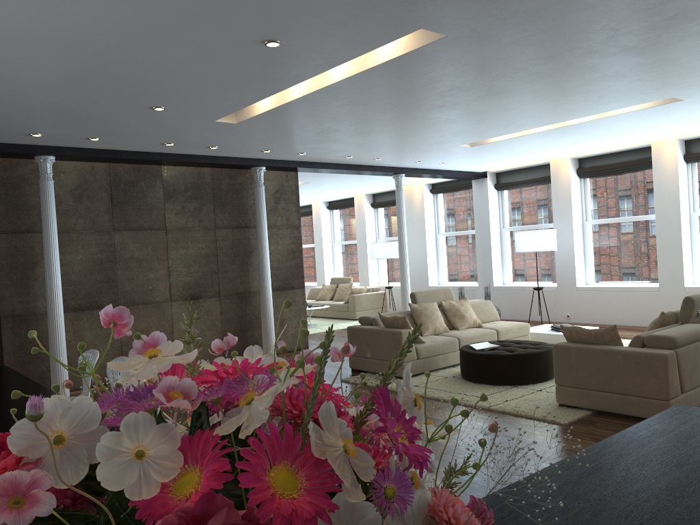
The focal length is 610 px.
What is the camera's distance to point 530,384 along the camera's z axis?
21.0 feet

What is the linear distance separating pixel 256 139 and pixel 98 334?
3.24m

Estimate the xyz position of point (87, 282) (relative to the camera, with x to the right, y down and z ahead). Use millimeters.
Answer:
(-3354, 258, 7755)

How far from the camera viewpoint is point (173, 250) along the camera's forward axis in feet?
27.9

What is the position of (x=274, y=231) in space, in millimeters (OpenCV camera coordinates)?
(-1191, -491, 9562)

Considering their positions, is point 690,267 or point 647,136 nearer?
point 647,136

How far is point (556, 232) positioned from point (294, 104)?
6.15 metres

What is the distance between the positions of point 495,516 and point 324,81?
181 inches

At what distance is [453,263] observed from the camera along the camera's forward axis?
13.6 metres

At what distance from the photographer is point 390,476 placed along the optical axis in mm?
409

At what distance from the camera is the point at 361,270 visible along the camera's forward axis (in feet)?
50.9

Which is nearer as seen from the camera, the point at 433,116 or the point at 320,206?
the point at 433,116

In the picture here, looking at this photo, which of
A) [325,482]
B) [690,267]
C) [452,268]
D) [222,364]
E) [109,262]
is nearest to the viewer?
[325,482]

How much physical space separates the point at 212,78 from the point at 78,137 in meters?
2.69

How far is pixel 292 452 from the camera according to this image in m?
0.40

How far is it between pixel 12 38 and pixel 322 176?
7678mm

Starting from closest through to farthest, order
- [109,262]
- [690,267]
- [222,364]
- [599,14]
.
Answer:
[222,364]
[599,14]
[109,262]
[690,267]

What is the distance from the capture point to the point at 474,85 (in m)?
5.58

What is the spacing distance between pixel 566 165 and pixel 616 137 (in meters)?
1.97

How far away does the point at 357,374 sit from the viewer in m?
7.57

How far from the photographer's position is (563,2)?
3.77 meters

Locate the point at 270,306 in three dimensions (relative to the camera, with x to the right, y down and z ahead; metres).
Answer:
(-1.20, 0.66, 9.12)
